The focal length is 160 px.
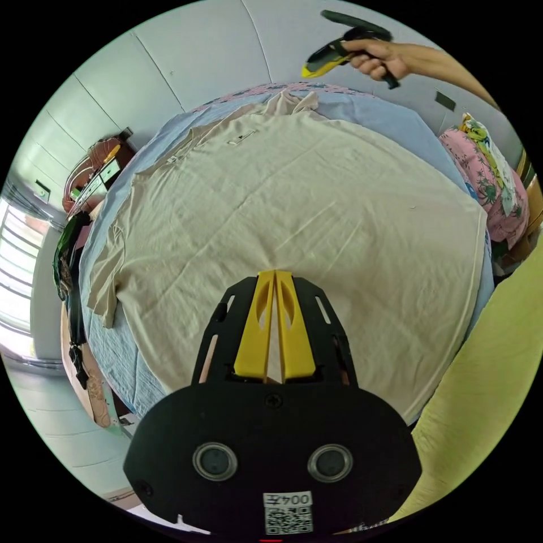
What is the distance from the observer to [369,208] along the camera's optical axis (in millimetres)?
219

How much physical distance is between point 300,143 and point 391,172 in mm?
210

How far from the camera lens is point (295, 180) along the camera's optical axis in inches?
10.29

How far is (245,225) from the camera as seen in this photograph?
0.25m

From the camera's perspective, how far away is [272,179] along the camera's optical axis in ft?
0.90

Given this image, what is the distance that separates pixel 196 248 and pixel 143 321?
0.18 m

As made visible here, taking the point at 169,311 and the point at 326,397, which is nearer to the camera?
the point at 326,397

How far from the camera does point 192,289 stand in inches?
9.49

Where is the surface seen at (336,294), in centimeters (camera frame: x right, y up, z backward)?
(8.0, -2.5, -19.7)

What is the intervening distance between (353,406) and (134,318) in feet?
1.24

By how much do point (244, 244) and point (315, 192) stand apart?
0.15 metres

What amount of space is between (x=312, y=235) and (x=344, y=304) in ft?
0.35

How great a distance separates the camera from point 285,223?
240mm

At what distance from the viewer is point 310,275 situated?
0.21 metres

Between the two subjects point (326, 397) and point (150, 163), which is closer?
point (326, 397)

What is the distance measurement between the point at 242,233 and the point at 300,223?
0.09 meters

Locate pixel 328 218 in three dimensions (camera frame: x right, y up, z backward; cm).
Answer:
(8.3, 8.8, -22.8)

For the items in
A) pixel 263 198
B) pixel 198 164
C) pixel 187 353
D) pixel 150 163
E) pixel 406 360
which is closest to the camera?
pixel 406 360

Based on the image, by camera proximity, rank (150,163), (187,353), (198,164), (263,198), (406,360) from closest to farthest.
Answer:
1. (406,360)
2. (187,353)
3. (263,198)
4. (198,164)
5. (150,163)

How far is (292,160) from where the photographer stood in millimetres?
279

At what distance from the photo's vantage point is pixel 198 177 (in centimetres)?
32.4

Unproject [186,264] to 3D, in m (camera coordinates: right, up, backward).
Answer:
(-0.155, 0.019, -0.257)
